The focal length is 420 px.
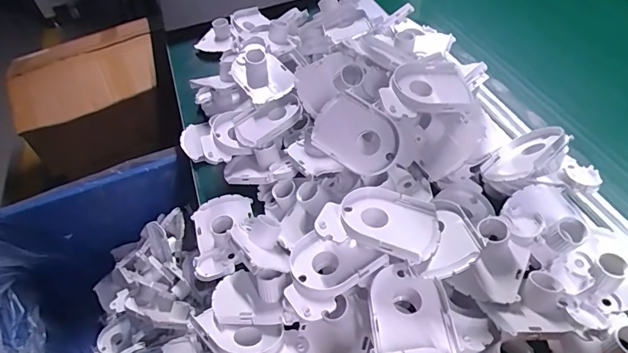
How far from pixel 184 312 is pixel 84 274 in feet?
0.830

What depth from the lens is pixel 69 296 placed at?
31.21 inches

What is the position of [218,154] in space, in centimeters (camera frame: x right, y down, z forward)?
(-11.1, -2.5, 48.9)

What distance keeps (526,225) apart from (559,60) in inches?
45.90

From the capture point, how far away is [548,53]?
1332mm

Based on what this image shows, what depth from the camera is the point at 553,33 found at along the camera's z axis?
130.2 cm

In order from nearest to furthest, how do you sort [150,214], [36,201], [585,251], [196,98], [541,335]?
[541,335] < [585,251] < [196,98] < [36,201] < [150,214]

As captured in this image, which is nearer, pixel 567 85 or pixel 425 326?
pixel 425 326

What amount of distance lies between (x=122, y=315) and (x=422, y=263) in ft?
2.103

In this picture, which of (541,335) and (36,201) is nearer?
(541,335)

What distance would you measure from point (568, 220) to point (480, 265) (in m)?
0.090

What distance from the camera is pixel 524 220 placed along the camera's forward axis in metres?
0.391

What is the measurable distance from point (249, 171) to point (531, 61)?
4.064 feet

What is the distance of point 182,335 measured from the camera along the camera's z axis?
66.5 centimetres

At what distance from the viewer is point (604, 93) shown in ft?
4.270

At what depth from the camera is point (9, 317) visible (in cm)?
66.7

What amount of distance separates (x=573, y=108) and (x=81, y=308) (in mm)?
1476

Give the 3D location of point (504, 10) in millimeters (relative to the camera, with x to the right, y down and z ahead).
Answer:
(595, -519, 1317)

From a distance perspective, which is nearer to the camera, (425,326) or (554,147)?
(425,326)

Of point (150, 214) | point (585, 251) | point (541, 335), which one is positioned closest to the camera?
point (541, 335)

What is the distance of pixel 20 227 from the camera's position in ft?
2.358

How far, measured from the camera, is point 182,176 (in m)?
0.787

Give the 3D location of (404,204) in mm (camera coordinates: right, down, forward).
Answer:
(82, 26, 386)
